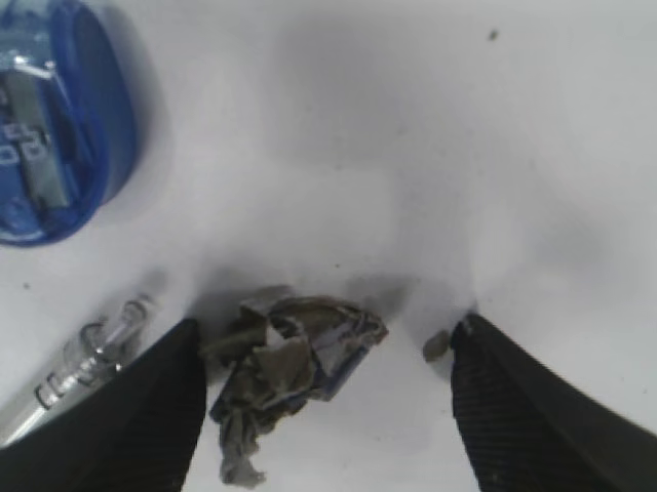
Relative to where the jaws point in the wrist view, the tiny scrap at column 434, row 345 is 0.3 centimeters down.
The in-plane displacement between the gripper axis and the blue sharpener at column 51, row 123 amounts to 4.3 centimeters left and 5.5 centimeters up.
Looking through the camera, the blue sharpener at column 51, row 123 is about 7.9 centimeters away.
